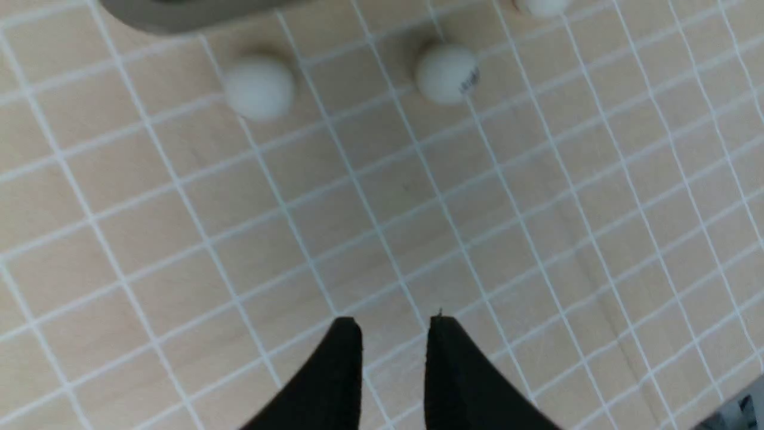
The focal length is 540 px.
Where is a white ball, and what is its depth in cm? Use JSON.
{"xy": [258, 81], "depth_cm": 29.1}
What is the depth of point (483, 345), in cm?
36.6
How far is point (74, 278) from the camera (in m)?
0.294
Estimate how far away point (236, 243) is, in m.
0.319
